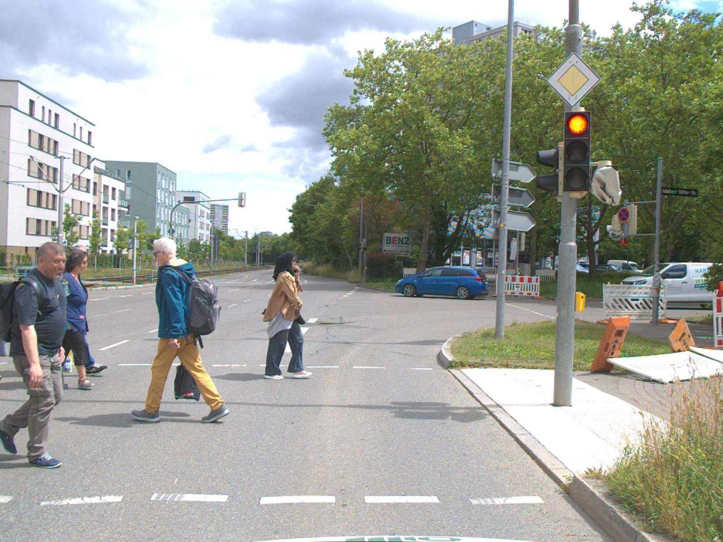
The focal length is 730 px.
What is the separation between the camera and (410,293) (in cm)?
3480

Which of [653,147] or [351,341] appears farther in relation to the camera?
[653,147]

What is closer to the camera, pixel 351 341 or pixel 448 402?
pixel 448 402

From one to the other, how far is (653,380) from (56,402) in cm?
780

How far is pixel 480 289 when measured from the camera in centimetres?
3359

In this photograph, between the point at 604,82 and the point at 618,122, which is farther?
the point at 618,122

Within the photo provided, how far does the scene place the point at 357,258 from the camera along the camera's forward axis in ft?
203

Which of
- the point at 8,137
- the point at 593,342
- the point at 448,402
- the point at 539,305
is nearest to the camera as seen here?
the point at 448,402

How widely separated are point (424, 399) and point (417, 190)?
45.8 meters

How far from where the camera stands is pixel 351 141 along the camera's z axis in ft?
135

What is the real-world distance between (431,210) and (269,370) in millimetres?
45620

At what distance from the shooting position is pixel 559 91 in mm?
7857

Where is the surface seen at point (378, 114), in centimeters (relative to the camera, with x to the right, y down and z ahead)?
(106, -942, 4584)

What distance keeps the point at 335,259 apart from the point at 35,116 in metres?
34.2

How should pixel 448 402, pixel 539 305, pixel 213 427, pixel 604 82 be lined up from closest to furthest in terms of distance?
1. pixel 213 427
2. pixel 604 82
3. pixel 448 402
4. pixel 539 305

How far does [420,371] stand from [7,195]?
69.5 meters

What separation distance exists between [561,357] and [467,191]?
30321 millimetres

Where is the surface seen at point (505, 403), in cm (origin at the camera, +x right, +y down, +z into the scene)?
(161, 140, 813)

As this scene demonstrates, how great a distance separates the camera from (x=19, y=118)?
71.8m

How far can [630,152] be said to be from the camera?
1382 inches

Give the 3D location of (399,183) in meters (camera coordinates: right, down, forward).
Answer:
(2.66, -5.86, 51.10)

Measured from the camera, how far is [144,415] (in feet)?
23.2

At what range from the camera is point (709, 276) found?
20164mm
